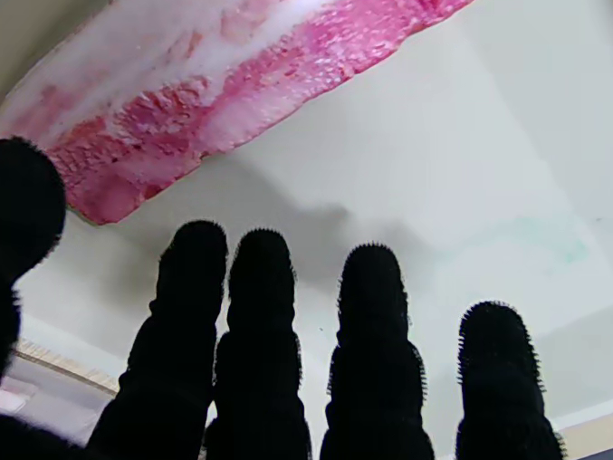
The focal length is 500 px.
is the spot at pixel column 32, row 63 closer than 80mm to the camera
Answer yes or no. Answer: no
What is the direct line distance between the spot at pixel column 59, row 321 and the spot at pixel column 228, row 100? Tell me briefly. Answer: ~105mm
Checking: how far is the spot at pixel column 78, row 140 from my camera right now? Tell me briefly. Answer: Roughly 142mm.
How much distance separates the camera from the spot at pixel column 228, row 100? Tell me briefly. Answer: Around 141mm.
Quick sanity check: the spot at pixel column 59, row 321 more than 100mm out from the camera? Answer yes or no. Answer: yes
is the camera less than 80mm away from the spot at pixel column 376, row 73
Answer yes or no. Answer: no
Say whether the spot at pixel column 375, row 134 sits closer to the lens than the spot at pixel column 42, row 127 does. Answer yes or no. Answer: no
